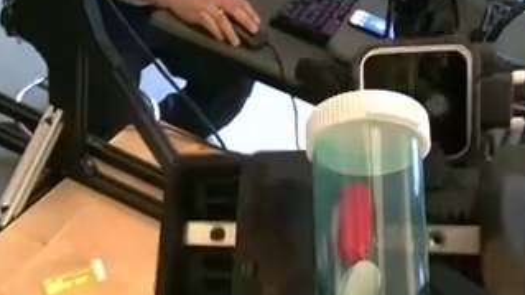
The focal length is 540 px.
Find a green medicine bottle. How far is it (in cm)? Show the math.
Location: (369, 124)
Edges: (317, 263), (427, 259)
Size in the image = √((427 − 317)² + (263 − 259)²) = 110 px
Physical size ≈ 2.1 cm
Depth = focal length × physical size ÷ size in the image = 540 × 2.1 ÷ 110 = 10.3 cm
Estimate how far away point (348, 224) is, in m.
0.102
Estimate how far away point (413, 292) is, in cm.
9.8
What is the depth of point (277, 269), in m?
0.192
